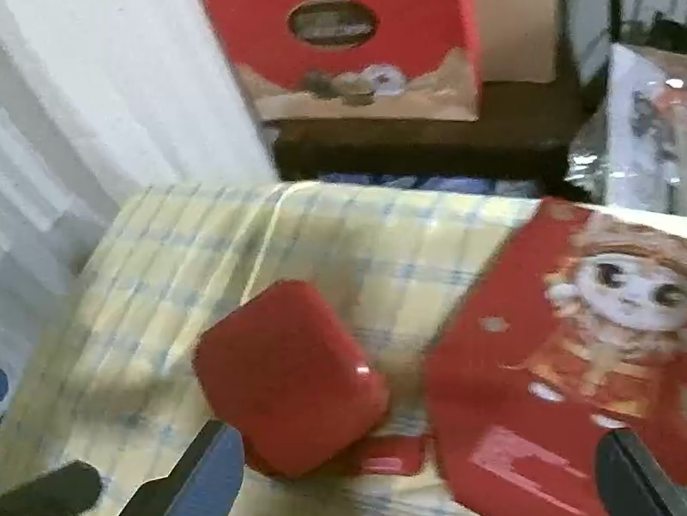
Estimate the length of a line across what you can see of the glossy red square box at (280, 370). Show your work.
Physical size ≈ 8.7 cm
Edge pixels: (236, 309), (338, 452)
Apparent size = √((338 − 236)² + (452 − 309)²) = 176 px
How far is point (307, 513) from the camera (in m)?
0.25
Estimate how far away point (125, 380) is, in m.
0.32
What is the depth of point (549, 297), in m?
0.28
